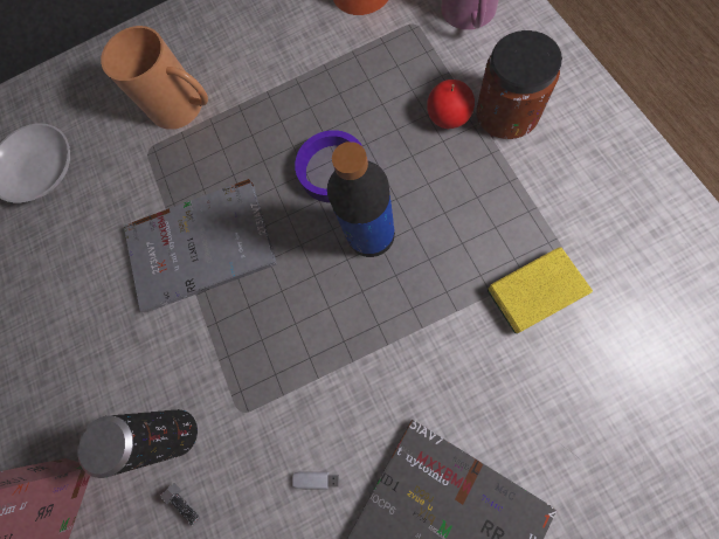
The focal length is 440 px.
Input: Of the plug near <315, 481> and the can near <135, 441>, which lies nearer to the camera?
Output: the can
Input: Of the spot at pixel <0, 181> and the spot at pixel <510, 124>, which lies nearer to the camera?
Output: the spot at pixel <510, 124>
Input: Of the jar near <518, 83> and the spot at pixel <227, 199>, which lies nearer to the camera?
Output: the jar near <518, 83>
